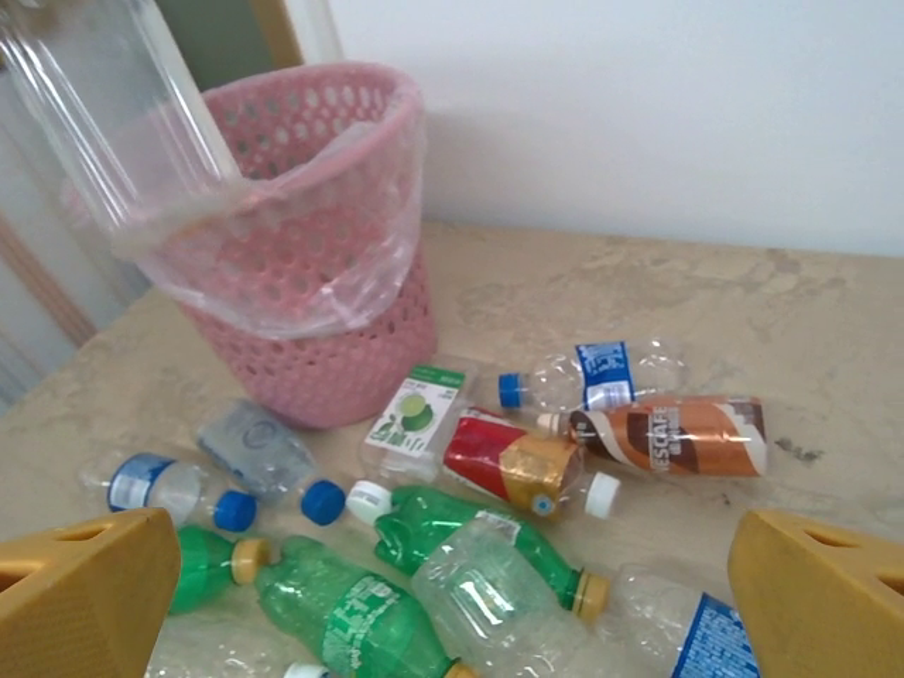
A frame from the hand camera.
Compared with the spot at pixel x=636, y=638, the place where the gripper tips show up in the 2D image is higher.
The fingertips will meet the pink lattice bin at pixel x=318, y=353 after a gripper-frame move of 4.3 in to the left, 5.6 in down and 12.7 in forward.
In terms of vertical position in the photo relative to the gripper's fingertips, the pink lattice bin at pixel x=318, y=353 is further up.
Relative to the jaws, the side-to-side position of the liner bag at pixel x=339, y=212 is 3.0 in to the left.
